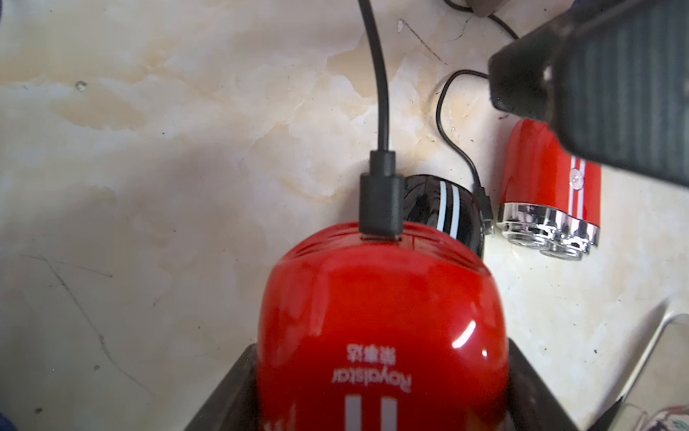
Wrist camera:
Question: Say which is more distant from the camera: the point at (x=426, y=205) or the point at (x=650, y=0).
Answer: the point at (x=426, y=205)

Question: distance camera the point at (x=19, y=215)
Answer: approx. 13.0cm

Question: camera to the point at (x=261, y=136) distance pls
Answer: approx. 15.6cm

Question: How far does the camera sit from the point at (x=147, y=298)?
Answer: approx. 14.2cm

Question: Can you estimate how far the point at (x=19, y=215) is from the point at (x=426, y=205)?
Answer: approx. 14.5cm

